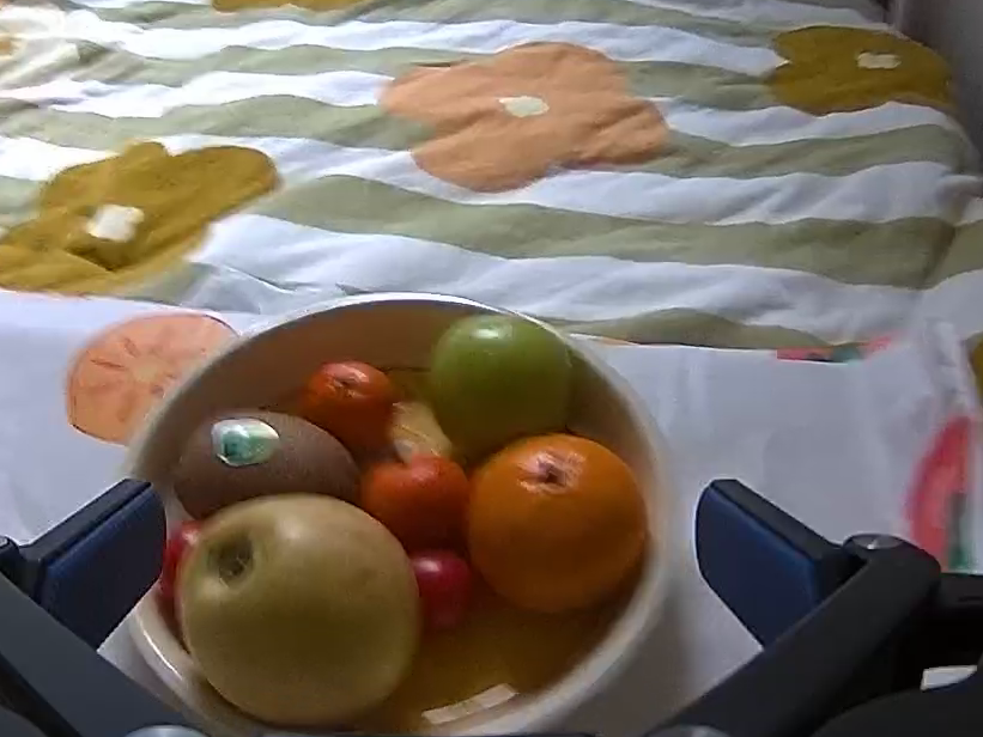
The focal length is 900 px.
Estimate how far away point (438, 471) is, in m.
0.30
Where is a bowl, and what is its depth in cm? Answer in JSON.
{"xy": [562, 659], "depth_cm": 26.6}
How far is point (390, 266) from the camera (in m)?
0.70
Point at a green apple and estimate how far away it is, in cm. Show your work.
Location: (502, 372)
Edge pixels: (429, 403), (570, 354)
Apparent span = √((570 - 429)² + (403 - 354)²) = 149 px
True span ≈ 5.5 cm
Depth = focal length × true span / apparent span = 900 × 5.5 / 149 = 33.2 cm
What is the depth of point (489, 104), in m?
0.88
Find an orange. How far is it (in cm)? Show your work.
Location: (554, 518)
Edge pixels: (467, 523), (647, 523)
Apparent span = 647 - 467 = 180 px
True span ≈ 5.7 cm
Depth = focal length × true span / apparent span = 900 × 5.7 / 180 = 28.5 cm
